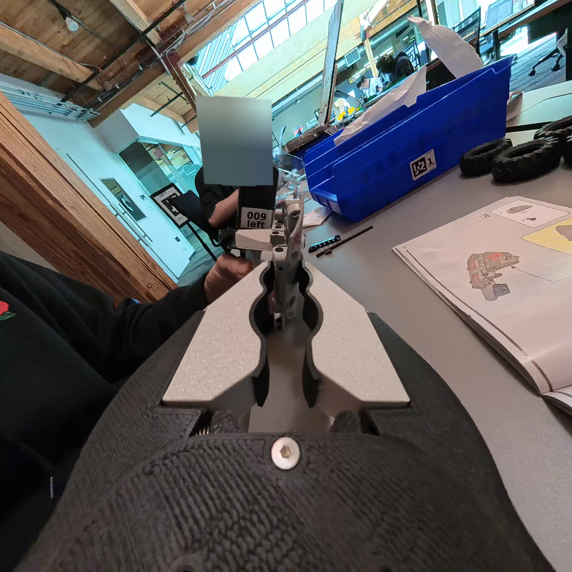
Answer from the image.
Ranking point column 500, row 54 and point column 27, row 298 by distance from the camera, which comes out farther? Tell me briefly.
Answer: It's point column 500, row 54.
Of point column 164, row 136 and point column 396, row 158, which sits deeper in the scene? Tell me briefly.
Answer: I think point column 164, row 136.
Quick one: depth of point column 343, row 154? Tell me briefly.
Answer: I'd say 54.3 cm.
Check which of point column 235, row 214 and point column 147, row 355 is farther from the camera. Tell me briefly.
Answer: Point column 235, row 214 is the more distant one.
